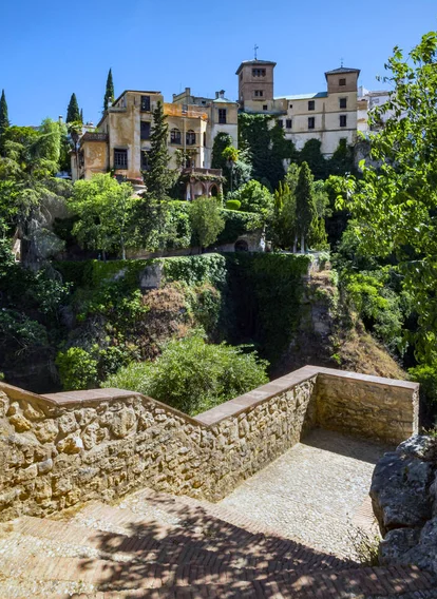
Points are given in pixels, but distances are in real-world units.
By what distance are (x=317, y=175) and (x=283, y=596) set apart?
47.9m

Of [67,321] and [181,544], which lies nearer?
[181,544]

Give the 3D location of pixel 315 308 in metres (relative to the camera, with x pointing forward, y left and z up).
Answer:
(25.65, -5.35, -0.50)

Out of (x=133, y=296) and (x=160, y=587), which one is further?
(x=133, y=296)

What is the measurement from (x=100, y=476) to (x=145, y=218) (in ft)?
73.8

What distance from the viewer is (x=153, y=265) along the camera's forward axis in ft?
78.7

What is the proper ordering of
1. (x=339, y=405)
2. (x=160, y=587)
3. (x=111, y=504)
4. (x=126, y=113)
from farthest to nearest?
1. (x=126, y=113)
2. (x=339, y=405)
3. (x=111, y=504)
4. (x=160, y=587)

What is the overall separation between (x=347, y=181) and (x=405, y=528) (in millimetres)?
5297

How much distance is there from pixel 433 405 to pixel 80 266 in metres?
19.4

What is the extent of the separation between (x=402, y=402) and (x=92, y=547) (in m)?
5.58

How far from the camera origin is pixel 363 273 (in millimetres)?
28787

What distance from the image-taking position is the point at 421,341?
16.6ft

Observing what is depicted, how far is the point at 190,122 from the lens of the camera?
133 feet

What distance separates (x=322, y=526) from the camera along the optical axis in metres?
5.13

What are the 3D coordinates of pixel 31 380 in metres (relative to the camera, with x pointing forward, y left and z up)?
(23.91, 9.63, -4.15)

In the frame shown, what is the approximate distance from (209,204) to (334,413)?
2317 centimetres

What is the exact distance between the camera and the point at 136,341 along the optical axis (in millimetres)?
22767

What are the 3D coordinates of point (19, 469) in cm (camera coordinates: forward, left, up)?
(355, 152, -130)

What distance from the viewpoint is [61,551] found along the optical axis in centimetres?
303

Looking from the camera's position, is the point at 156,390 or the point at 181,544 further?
the point at 156,390

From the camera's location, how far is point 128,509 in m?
4.29

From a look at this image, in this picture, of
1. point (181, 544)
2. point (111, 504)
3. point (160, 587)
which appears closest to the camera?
point (160, 587)

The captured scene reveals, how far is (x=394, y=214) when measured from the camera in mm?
6301
